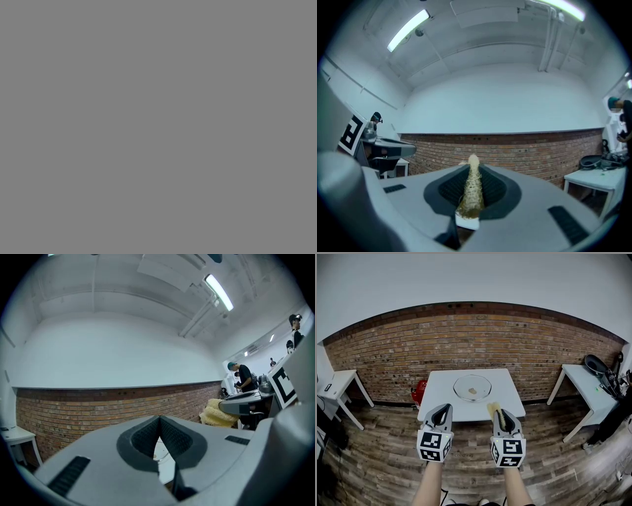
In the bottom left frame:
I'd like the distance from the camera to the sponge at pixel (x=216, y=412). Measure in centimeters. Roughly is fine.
Roughly 15 cm

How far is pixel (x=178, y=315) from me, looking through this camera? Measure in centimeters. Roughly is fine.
Roughly 156 cm

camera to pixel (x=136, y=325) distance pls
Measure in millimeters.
Roughly 1262 mm

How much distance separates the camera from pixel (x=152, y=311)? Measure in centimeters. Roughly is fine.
Roughly 138 cm

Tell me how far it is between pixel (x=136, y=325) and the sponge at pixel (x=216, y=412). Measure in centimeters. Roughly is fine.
Roughly 170 cm

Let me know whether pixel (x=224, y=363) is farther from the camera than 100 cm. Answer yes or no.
Yes

